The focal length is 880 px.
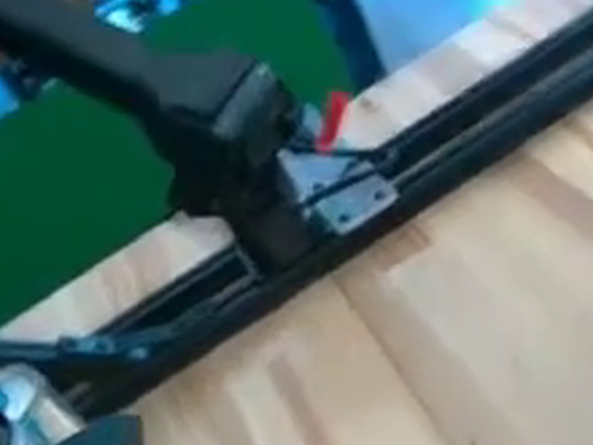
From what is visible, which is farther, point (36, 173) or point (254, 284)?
point (36, 173)

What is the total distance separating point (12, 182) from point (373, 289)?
1140 millimetres

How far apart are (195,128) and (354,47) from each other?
1509 mm

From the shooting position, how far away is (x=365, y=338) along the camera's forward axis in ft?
1.843

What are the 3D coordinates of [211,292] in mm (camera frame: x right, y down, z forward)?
(-62, 53, 652)

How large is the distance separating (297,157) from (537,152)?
0.576ft

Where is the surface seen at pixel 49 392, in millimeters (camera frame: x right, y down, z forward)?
(-128, 89, 461)

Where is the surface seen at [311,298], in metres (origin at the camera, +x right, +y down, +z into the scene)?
(0.011, 0.054, 0.617)

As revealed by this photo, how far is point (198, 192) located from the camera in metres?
0.585

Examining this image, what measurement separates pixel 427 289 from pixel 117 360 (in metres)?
0.216

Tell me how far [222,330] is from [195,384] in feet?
0.140

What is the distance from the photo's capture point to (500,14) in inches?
30.58

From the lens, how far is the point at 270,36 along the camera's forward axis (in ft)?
5.495

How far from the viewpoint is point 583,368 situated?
467 mm

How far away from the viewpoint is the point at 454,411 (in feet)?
1.593

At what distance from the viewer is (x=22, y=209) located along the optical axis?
161.1 cm

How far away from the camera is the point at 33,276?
5.509 ft

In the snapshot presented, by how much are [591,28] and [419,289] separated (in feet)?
0.853

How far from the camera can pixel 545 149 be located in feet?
2.038

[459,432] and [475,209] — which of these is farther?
[475,209]

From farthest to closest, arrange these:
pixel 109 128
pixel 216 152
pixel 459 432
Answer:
pixel 109 128, pixel 216 152, pixel 459 432

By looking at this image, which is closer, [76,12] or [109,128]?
[76,12]

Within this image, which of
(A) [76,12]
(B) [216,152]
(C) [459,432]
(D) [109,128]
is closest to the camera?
(C) [459,432]
